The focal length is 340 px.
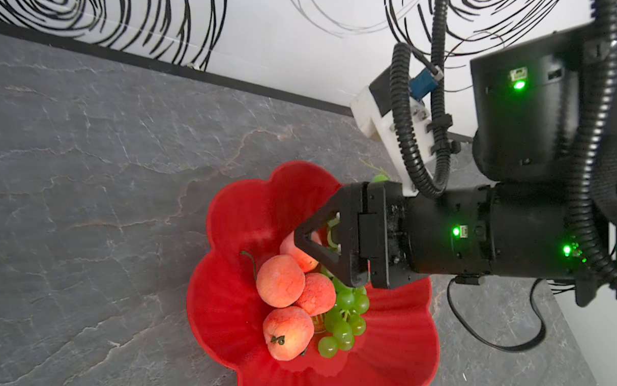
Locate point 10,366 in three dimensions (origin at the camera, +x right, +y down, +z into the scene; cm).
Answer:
(-18.3, 10.3, 23.0)

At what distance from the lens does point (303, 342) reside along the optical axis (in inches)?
11.18

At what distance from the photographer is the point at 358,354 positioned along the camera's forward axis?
33.6 centimetres

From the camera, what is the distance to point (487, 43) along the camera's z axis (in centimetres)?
55.7

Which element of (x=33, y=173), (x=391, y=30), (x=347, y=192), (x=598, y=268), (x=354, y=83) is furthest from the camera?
(x=354, y=83)

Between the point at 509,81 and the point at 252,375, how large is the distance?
0.247 meters

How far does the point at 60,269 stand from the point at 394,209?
24.3cm

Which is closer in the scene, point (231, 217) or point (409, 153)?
point (409, 153)

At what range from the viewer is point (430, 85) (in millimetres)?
244

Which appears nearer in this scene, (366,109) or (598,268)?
(598,268)

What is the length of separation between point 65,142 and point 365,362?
325 mm

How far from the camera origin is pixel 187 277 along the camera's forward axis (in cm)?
30.6

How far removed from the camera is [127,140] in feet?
1.146

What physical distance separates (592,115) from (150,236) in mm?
317

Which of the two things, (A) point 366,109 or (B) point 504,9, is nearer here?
(A) point 366,109

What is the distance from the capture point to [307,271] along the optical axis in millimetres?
332

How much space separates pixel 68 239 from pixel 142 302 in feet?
0.227

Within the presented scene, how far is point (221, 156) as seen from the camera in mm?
389

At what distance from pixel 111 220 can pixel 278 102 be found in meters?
0.251

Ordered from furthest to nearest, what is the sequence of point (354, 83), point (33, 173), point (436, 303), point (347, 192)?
point (354, 83) → point (436, 303) → point (33, 173) → point (347, 192)

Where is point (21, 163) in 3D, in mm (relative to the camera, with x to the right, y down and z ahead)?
(-216, -19, 298)

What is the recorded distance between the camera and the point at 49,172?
304mm

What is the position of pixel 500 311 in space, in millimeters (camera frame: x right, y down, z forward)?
(301, 173, 484)
